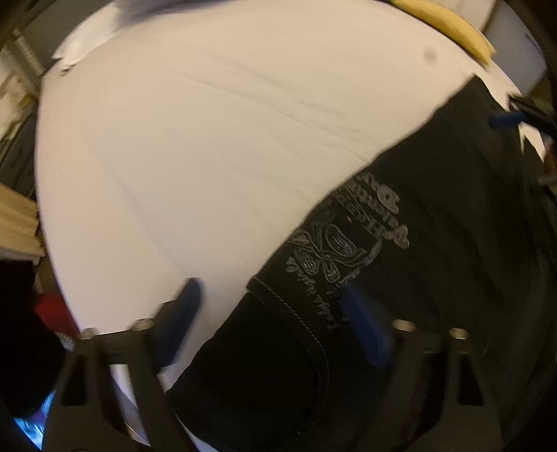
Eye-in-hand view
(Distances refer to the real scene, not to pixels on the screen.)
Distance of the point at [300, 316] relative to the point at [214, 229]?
Approximately 10.6 centimetres.

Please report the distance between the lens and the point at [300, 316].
The depth is 11.8 centimetres.

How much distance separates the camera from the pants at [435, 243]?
It's 13.6 centimetres away.

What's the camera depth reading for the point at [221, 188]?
Depth: 19.3 centimetres.

